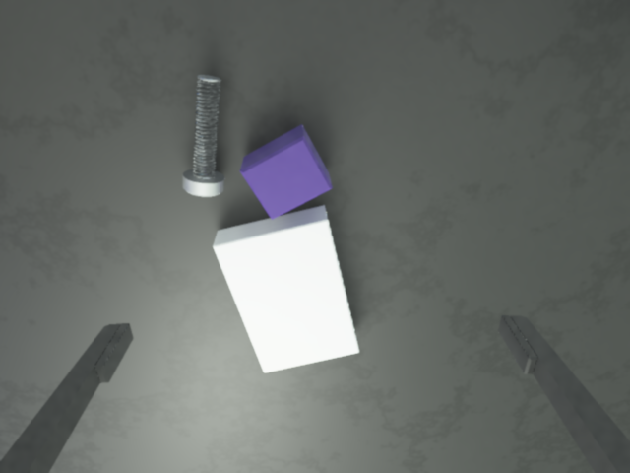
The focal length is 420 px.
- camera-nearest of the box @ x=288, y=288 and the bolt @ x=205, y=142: The bolt
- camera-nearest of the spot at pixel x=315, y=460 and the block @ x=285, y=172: The block @ x=285, y=172
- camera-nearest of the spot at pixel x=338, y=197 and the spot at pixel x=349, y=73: The spot at pixel x=349, y=73
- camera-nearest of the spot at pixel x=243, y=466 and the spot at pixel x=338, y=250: The spot at pixel x=338, y=250
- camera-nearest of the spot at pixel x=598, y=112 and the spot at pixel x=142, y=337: The spot at pixel x=598, y=112
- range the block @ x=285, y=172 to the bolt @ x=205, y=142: 4.6 centimeters
